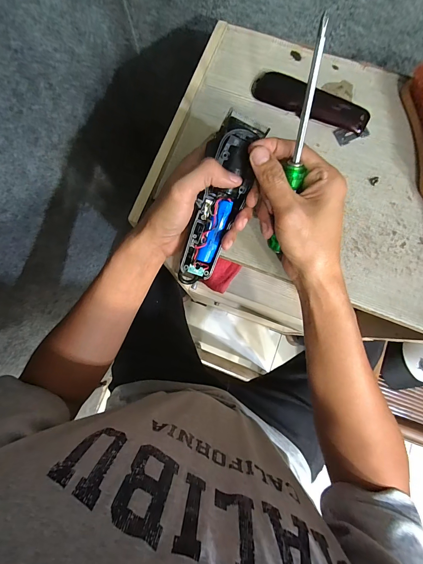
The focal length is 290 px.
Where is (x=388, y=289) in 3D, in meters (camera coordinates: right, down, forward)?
(0.201, 0.009, 0.328)

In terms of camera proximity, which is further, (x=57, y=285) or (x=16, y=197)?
(x=57, y=285)

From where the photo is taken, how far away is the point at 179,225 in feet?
0.929

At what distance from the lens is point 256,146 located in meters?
0.263

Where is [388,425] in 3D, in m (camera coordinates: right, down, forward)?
(0.189, 0.153, 0.309)

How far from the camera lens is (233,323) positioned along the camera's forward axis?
3.912 feet

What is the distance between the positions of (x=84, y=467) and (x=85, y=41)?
59.7cm

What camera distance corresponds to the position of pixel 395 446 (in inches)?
12.24

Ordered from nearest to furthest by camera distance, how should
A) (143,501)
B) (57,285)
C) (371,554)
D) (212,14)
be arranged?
(143,501)
(371,554)
(212,14)
(57,285)

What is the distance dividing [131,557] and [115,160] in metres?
0.701

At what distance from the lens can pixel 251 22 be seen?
0.410 metres

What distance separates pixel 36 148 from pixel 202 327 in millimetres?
857

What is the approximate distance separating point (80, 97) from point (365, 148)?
465mm

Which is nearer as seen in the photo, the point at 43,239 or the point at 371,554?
the point at 371,554

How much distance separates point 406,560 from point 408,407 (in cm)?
75.1

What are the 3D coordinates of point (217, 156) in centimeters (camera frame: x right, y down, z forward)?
(0.6, -11.9, 27.6)

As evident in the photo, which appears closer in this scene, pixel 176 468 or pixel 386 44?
pixel 176 468

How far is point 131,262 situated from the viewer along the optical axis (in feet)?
1.029

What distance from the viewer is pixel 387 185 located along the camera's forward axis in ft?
1.140

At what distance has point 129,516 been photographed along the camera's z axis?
198 millimetres

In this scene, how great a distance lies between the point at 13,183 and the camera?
0.422 m

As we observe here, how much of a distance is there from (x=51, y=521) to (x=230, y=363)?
0.919 metres

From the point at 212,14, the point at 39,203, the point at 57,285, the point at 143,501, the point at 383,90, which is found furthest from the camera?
the point at 57,285
